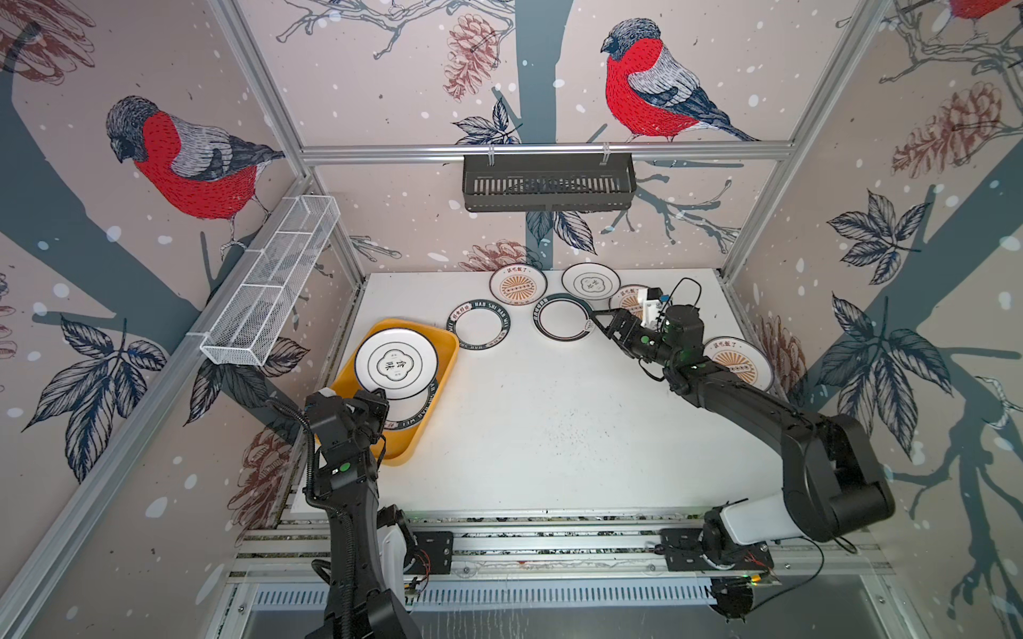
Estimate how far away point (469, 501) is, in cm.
81.5
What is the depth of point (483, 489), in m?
0.834
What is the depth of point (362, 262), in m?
1.236
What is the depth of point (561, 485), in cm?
83.5
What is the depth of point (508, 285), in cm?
119.5
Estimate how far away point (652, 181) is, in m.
1.034
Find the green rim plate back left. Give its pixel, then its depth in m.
(478, 324), 1.102 m
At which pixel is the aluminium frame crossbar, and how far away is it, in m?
(477, 151), 0.942 m
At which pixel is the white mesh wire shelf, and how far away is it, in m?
(249, 324), 0.717 m
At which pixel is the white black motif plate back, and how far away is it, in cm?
(585, 280), 119.9 cm
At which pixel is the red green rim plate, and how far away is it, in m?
(560, 318), 1.120 m
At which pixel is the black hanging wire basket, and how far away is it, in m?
(491, 182), 0.952 m
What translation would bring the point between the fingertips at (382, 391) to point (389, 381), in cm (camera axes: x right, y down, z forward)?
0.8, -1.8, 2.1
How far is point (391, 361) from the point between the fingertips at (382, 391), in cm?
7.1
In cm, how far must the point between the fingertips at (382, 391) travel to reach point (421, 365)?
10.2
